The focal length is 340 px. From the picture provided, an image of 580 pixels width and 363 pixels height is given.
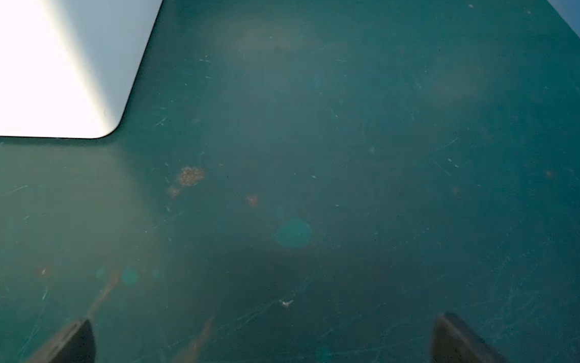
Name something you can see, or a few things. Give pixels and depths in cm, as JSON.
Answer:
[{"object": "green mat", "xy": [289, 96], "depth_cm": 24.1}]

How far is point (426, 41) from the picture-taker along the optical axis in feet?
0.924

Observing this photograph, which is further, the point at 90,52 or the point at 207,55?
the point at 207,55

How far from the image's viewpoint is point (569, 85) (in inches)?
10.39

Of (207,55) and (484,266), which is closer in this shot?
(484,266)

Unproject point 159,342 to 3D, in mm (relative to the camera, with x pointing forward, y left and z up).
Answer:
(157, 60, -67)

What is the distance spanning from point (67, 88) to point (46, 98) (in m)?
0.017

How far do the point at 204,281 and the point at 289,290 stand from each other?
1.65 inches

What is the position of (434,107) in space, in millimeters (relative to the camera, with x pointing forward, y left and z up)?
(244, -97, 49)

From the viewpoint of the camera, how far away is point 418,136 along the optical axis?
0.756 feet

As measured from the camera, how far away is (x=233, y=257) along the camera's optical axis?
18.0 centimetres

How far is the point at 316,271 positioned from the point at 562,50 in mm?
263

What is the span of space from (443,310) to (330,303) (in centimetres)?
5.2

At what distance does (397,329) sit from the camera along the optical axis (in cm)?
17.1

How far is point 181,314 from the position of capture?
0.164 metres

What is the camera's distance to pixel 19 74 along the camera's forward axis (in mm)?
158

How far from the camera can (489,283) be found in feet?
0.609

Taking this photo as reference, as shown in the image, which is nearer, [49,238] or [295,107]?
[49,238]
